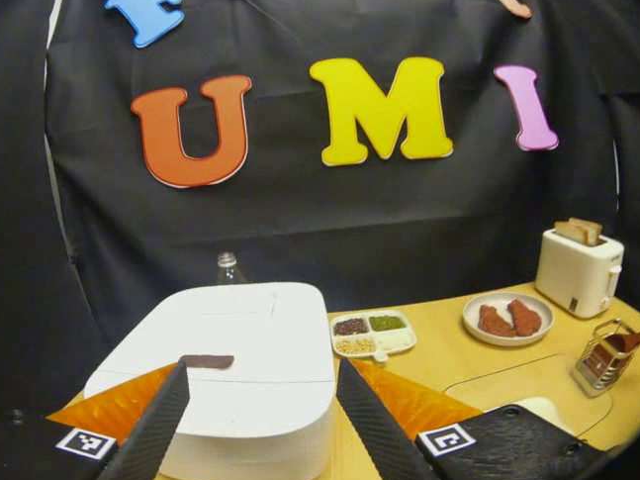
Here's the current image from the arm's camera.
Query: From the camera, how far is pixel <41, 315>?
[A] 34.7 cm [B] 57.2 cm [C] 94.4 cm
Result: B
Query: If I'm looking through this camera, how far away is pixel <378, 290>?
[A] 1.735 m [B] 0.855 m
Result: B
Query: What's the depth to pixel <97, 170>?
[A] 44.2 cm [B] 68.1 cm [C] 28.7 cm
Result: B
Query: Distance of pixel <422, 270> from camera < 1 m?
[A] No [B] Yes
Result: B
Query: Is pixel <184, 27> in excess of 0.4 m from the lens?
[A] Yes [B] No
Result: A
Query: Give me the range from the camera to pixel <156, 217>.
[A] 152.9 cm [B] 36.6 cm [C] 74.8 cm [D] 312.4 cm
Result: C
